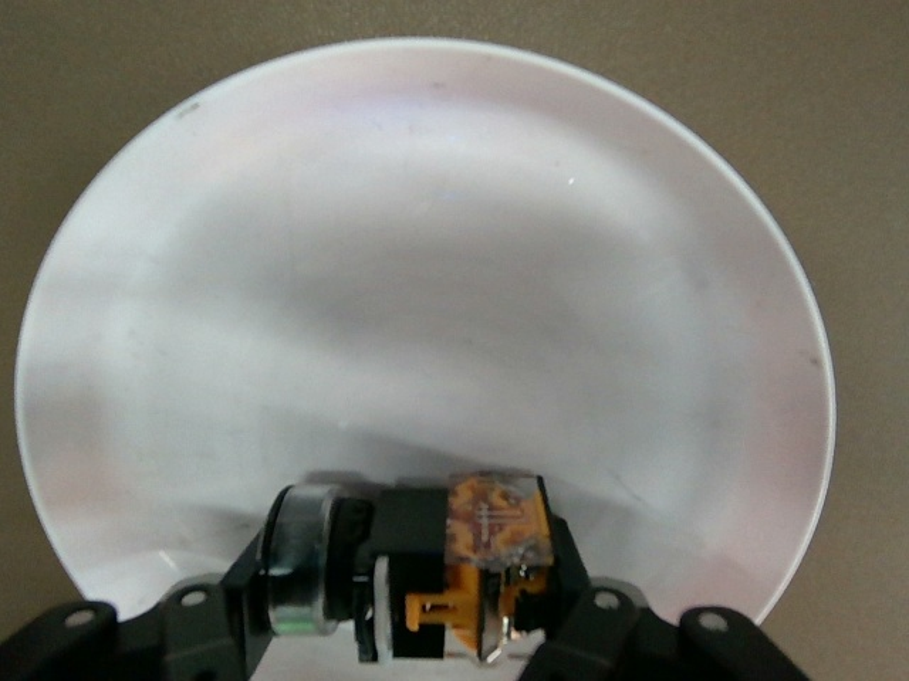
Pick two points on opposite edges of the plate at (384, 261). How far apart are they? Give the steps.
Actual size ≈ 16.9 cm
Edges: (23, 325), (823, 331)
Apparent size = √((823 − 23)² + (331 − 325)²) = 800 px
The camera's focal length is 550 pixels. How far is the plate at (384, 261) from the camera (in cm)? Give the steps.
Distance = focal length × actual size ÷ apparent size = 550 × 16.9 ÷ 800 = 11.6 cm
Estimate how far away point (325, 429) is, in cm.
14.2
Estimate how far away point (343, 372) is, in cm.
13.8
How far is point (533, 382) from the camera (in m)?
0.138
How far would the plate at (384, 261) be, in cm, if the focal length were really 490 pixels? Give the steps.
Distance = focal length × actual size ÷ apparent size = 490 × 16.9 ÷ 800 = 10.4 cm
